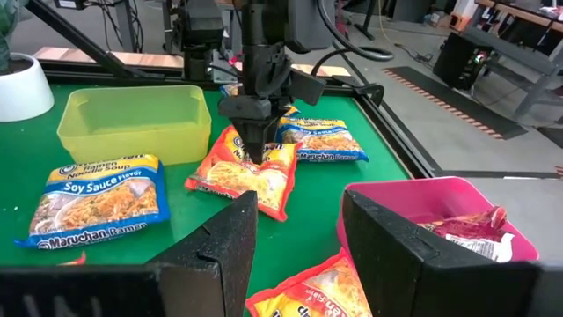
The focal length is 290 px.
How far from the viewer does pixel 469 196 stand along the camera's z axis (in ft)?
1.207

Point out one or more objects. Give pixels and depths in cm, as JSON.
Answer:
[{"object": "packet", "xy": [251, 180], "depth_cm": 36.9}]

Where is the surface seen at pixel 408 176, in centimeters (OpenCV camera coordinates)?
(21.4, 3.4, 47.3)

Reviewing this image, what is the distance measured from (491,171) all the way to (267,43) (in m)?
2.221

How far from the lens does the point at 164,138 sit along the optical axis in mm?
380

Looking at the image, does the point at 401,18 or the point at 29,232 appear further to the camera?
the point at 401,18

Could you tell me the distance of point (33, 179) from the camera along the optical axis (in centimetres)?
36.2

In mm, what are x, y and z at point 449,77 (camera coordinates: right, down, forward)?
(1819, -846, 3049)

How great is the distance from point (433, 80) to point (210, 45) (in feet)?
10.656

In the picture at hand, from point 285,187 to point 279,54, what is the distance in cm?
16.8

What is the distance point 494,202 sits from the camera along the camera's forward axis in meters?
1.730

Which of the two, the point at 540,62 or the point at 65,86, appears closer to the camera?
the point at 65,86

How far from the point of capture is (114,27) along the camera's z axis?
62.47 inches

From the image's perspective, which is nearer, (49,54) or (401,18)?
(49,54)

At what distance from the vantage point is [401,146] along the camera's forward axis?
20.37 inches

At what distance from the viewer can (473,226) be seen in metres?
0.295

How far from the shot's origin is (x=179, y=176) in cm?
40.2

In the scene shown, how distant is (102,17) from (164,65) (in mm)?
1428
